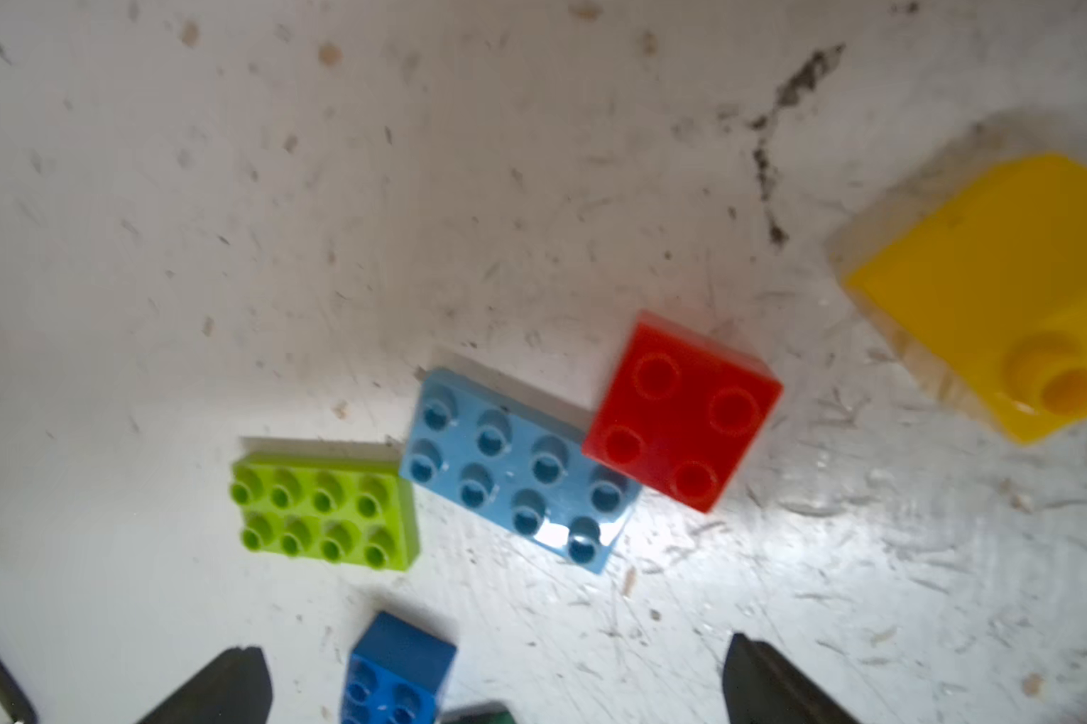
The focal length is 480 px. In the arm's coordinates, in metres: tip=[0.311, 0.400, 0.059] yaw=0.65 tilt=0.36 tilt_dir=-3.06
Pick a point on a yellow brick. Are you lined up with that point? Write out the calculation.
Yellow brick: at (1019, 283)
Spot straight below the gripper: (543, 539)
Gap right in the image ≈ 0.080 m
Gap up in the image ≈ 0.072 m
Image right, in the arm's axes = (cos(yaw), sin(yaw)) = (cos(0.65), sin(0.65)) = (0.796, 0.605)
Image up, in the arm's axes = (-sin(yaw), cos(yaw)) = (-0.605, 0.796)
Move = gap right × image right + gap up × image up = 0.080 × (0.796, 0.605) + 0.072 × (-0.605, 0.796) = (0.020, 0.106) m
Goal = tip + move = (0.311, 0.400) + (0.020, 0.106) = (0.331, 0.506) m
Length of the move = √(0.020² + 0.106²) = 0.108 m
Lined up (within 0.02 m)? 0.108 ≥ 0.02, so no
